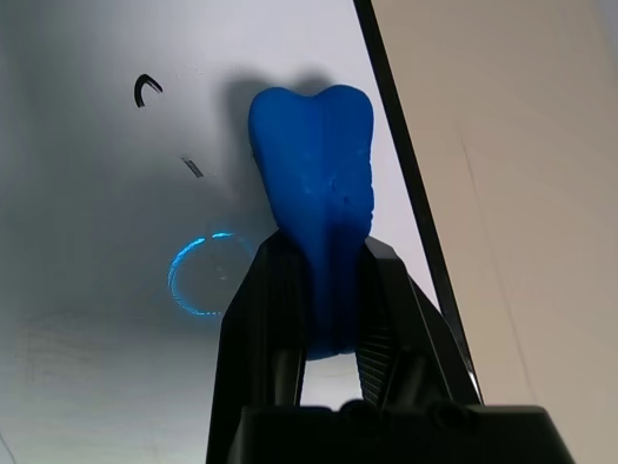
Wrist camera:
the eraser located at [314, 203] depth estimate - 11.6 centimetres
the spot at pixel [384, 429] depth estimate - 6.3 centimetres
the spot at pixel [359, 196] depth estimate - 12.1 centimetres
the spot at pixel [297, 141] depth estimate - 11.8 centimetres
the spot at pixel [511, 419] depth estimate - 6.6 centimetres
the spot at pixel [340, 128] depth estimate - 12.2 centimetres
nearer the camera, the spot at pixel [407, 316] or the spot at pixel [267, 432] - The spot at pixel [267, 432]
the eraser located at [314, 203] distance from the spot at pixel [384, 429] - 6.4 centimetres
